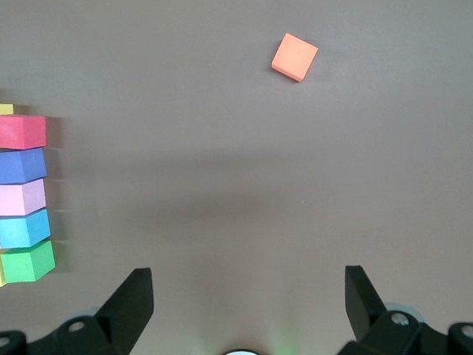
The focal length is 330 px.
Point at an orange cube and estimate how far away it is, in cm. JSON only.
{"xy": [296, 54], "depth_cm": 56.7}
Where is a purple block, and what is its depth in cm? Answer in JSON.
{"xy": [18, 199], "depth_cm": 61.8}
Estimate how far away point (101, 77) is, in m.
0.64
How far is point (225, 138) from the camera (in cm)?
65.2
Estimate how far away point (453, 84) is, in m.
0.62
